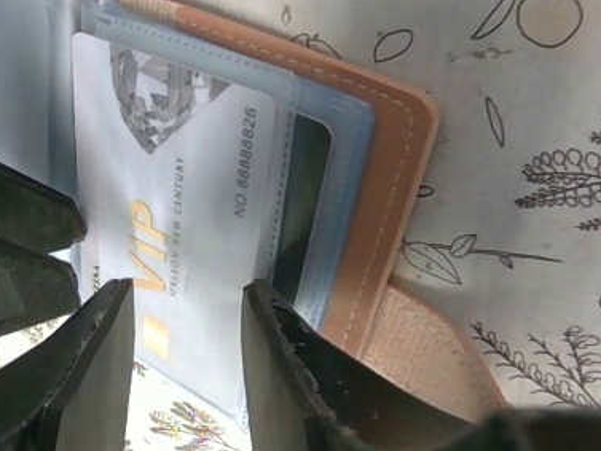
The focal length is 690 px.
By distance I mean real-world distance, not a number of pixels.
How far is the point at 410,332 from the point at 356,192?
0.032 m

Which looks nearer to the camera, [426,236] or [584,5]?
[584,5]

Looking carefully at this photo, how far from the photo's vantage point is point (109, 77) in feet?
0.521

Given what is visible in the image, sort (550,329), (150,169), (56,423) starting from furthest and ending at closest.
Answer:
(150,169) > (550,329) > (56,423)

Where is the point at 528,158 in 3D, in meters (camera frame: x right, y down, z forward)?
(0.037, -0.011, 0.120)

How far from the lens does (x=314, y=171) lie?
14.1 cm

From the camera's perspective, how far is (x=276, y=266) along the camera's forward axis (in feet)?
0.507

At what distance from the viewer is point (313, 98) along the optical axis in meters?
0.135

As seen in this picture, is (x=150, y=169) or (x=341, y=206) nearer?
(x=341, y=206)

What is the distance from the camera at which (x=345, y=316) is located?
0.152 meters

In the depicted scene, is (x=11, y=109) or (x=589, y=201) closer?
(x=589, y=201)

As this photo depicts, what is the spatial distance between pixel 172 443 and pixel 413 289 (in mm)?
109

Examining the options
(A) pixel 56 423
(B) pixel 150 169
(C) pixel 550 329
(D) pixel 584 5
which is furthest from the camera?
(B) pixel 150 169

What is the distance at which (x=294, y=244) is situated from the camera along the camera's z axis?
150 millimetres

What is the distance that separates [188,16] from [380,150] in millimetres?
51

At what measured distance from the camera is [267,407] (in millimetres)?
103

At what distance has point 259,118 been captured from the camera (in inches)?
5.61

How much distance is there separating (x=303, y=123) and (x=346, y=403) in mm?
68

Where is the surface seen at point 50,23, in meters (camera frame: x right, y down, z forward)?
(-0.063, -0.051, 0.164)

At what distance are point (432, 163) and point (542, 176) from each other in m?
0.019

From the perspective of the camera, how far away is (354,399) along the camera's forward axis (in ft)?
0.280

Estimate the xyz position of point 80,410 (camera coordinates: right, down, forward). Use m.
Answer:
(-0.027, 0.022, 0.080)

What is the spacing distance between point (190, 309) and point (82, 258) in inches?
1.40
